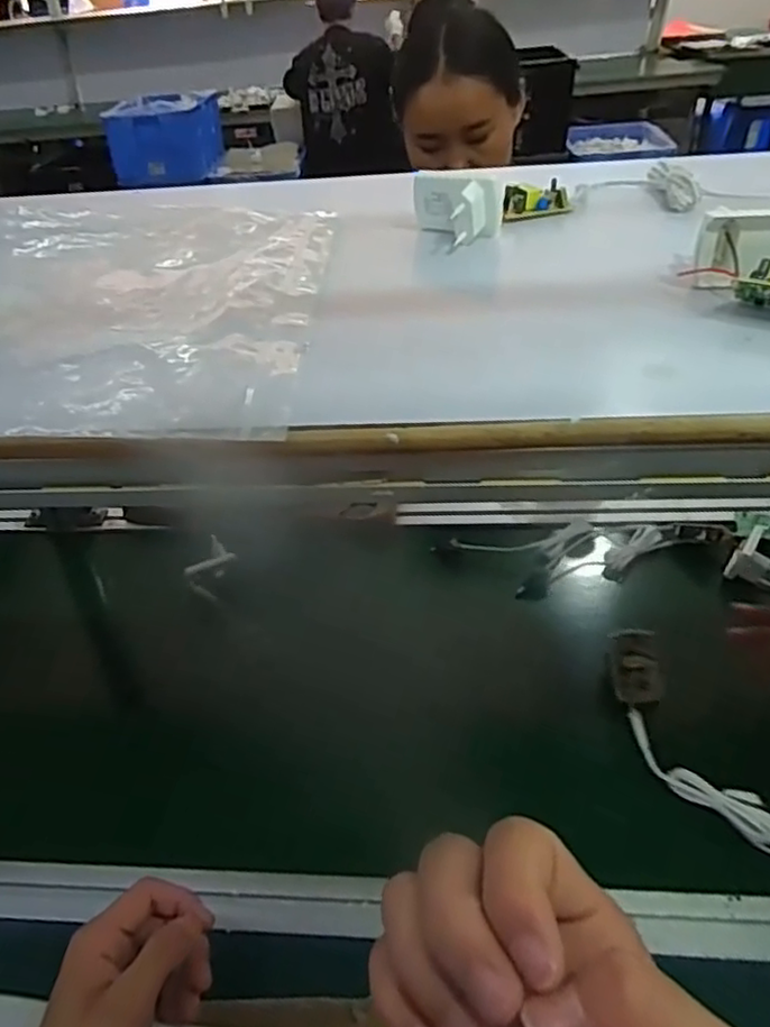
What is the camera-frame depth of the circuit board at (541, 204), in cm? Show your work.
Opposite edges: (502, 206), (570, 199)
Actual span parallel to the image plane ≈ 4.8 cm
Span in pixels = √((570 − 502)² + (206 − 199)²) = 68 px
Focal length ≈ 710 px
Distance = focal length × actual span ÷ span in pixels = 710 × 4.8 ÷ 68 = 50.1 cm
